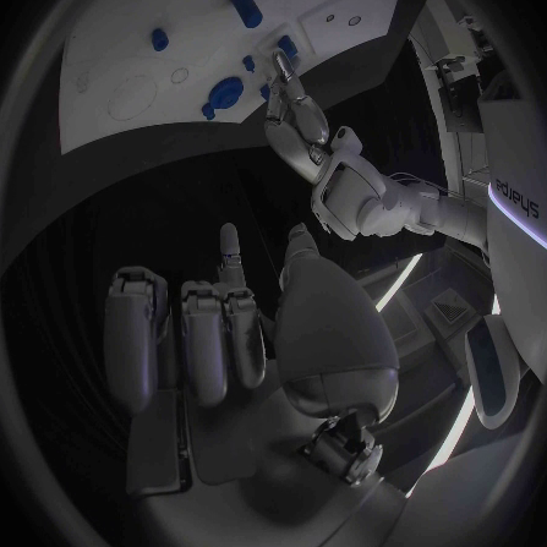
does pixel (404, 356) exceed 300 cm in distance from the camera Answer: No
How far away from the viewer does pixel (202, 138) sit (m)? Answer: About 0.321 m
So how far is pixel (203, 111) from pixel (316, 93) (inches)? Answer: About 14.5 in
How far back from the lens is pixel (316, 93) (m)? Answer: About 0.373 m
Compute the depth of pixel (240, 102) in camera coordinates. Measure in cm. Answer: About 26.1 cm
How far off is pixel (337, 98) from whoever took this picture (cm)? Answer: About 46.0 cm
